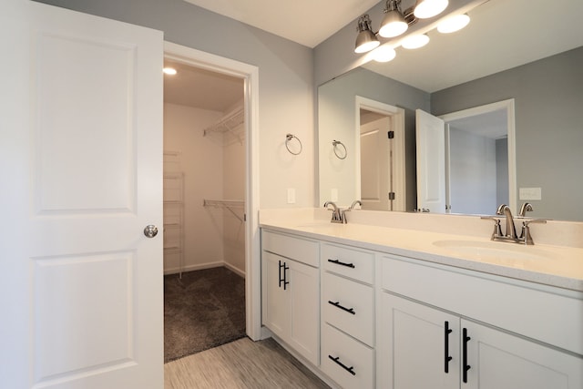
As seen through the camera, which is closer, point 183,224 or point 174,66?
point 174,66

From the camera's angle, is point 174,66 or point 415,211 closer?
point 415,211

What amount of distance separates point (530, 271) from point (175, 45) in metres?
2.10

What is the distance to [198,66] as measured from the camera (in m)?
1.85

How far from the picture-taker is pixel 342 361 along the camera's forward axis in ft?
4.45

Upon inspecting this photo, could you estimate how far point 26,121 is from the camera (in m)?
1.24

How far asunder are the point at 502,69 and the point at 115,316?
7.76 ft

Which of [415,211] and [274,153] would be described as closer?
[415,211]

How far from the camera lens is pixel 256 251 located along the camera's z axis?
205 cm

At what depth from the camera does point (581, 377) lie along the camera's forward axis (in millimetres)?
685

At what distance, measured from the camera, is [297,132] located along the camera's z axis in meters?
2.26

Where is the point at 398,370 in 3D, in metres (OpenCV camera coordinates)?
(0.45, 0.73, 1.10)

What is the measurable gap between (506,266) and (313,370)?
129 centimetres

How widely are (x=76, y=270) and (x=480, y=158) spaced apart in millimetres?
2178

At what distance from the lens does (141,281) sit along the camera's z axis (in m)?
1.45

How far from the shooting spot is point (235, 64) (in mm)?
1948

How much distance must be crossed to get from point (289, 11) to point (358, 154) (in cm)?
115

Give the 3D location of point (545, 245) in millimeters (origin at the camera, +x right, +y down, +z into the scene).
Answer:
(1117, 225, 1162)

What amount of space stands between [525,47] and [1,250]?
102 inches

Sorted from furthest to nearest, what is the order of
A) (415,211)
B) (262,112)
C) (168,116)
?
(168,116) > (262,112) > (415,211)

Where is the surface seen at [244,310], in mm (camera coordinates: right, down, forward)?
(-454, 1120, 2557)

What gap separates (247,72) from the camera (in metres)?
2.00

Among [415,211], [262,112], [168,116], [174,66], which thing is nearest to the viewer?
[415,211]
